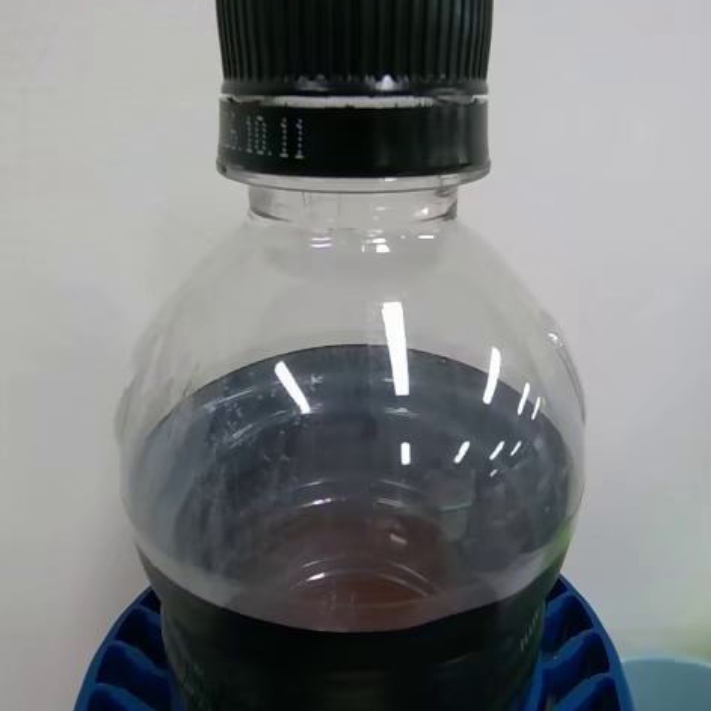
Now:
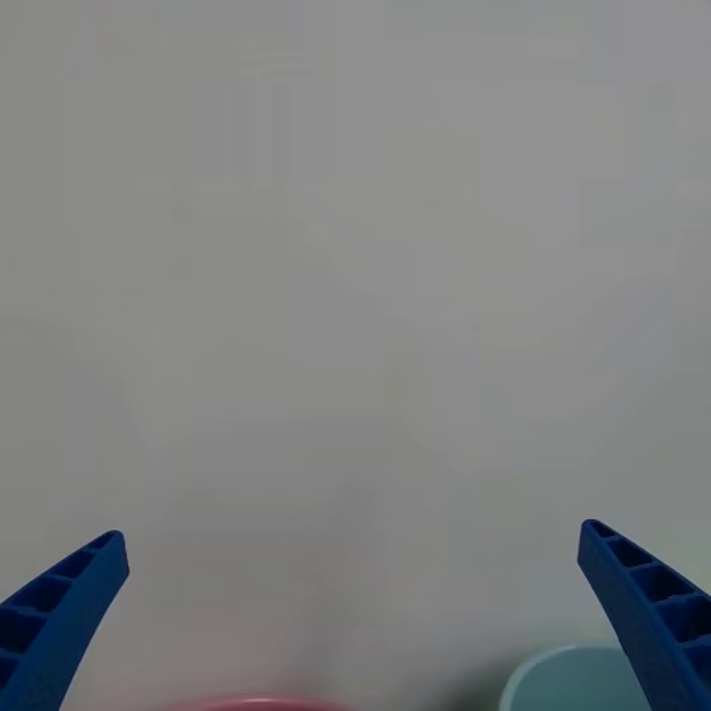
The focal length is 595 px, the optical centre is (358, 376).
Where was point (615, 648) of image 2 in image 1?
[673, 662]
